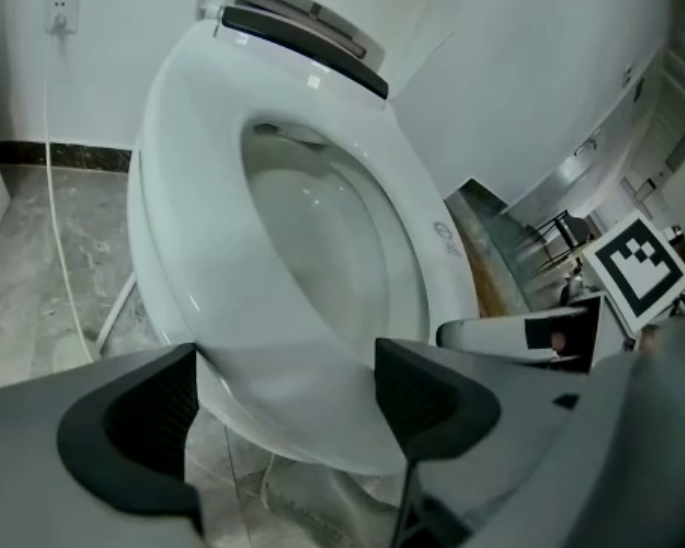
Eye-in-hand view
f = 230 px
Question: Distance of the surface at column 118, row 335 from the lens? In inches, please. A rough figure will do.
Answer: 13

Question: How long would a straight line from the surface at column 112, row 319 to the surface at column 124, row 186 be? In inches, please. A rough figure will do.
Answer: 16

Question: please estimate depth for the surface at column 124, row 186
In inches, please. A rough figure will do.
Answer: 17

